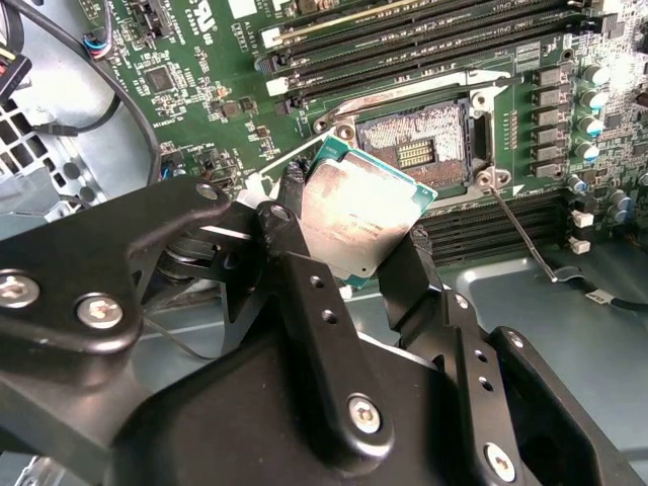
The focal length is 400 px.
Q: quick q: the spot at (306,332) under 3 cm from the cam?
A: No.
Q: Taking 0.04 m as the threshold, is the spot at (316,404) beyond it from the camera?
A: Yes.
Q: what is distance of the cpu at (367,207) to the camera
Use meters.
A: 0.144 m or so.
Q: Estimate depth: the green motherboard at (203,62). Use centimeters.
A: 19.8 cm from the camera.
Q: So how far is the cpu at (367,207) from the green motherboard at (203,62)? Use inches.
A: I get 4.8 in.
